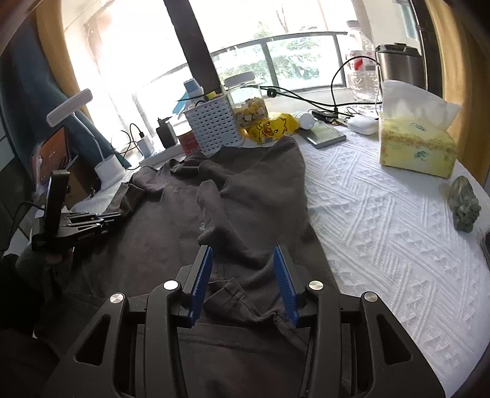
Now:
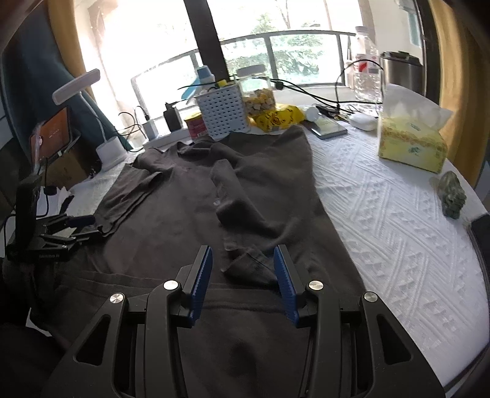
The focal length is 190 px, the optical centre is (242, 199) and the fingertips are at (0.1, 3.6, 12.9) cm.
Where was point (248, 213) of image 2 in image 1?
[230, 241]
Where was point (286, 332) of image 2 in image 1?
[263, 373]
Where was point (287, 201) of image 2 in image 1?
[274, 226]
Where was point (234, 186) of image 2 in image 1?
[217, 211]
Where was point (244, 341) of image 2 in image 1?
[219, 379]
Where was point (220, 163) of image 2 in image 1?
[205, 184]
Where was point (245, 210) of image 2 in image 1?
[227, 238]
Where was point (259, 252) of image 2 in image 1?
[238, 287]
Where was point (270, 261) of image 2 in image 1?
[249, 296]
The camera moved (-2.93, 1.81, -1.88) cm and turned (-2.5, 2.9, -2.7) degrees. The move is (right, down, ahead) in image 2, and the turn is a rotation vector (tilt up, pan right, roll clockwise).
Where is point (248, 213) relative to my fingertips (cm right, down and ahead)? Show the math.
Match in image 1: (230, 241)
Lens distortion: small
With the camera's turn undone = (230, 241) rotated by (2.5, -2.9, 2.7) degrees = (219, 232)
Disparity in x = 219 − 248 = -29 px
Pixels from centre = 219 − 242 = -23 px
Depth = (focal length × move right − pixels from centre × move ahead) / disparity = (190 × (-2.93) − (-23) × (-1.88)) / (-29) = (-556.7 − 43.24) / (-29) = -599.94 / (-29) = 20.7 cm
Right of the camera = (x − centre x) × depth / focal length = (248 − 242) × 20.7 / 190 = 0.7 cm
Down from the camera = (y − centre y) × depth / focal length = (213 − 199) × 20.7 / 190 = 1.5 cm
From the fingertips = (right, down, depth) − fingertips = (0.7, 1.5, 20.7) − (0.1, 3.6, 12.9) = (0.6, -2.1, 7.8) cm
Between the fingers? no
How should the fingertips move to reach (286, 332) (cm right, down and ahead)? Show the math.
Match in image 1: (263, 373)
Lens distortion: too large to triangulate
Estimated depth ≈ 11.3 cm
Right of the camera ≈ 3.3 cm
Down from the camera ≈ 9.9 cm
From the fingertips = (right, down, depth) − fingertips = (3.3, 9.9, 11.3) − (0.1, 3.6, 12.9) = (3.2, 6.3, -1.6) cm
Between the fingers? no
